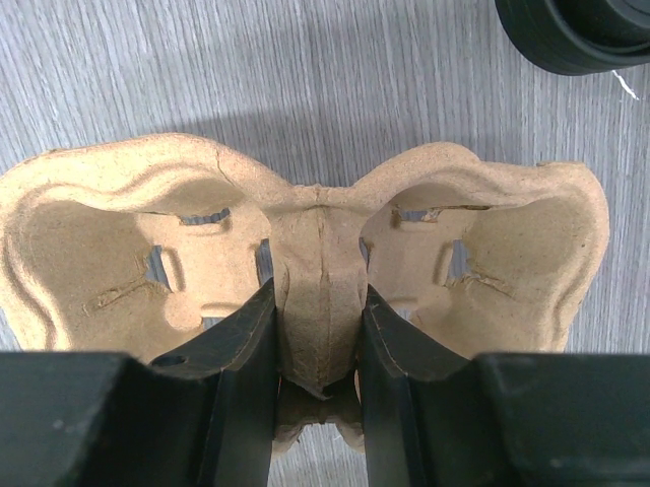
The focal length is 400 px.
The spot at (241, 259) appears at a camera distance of 15.3 cm.
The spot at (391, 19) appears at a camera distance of 16.9 cm.
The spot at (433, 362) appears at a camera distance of 7.4 cm.
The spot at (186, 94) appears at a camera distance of 16.9 cm.
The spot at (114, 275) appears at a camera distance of 14.6 cm.
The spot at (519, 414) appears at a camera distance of 3.1 cm.
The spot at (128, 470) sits 3.6 cm from the camera.
